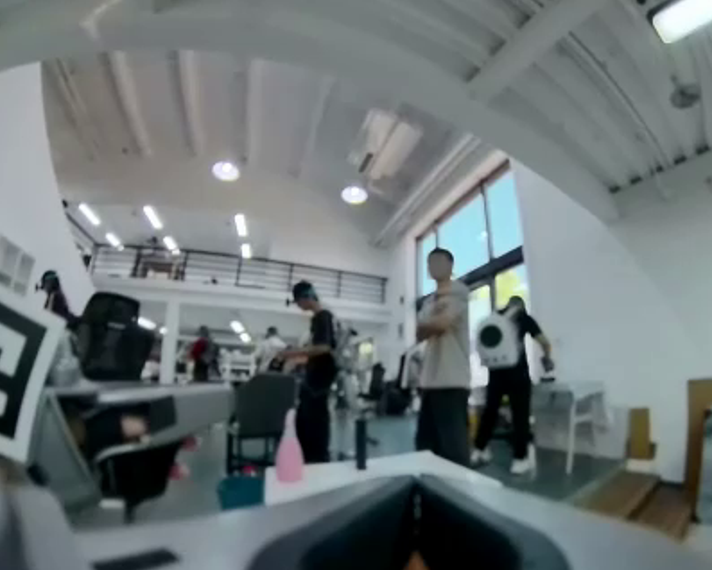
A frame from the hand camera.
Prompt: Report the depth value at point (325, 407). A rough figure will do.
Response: 2.2 m

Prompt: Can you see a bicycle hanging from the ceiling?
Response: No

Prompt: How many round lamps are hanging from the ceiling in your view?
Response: Two round lamps

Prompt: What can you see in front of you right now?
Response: I see a bright, white-walled workshop or office with a high ceiling, several people standing around, desks and chairs, tall windows, and a pink object on a white surface near me.

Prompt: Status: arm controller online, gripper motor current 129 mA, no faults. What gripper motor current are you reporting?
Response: 129 mA

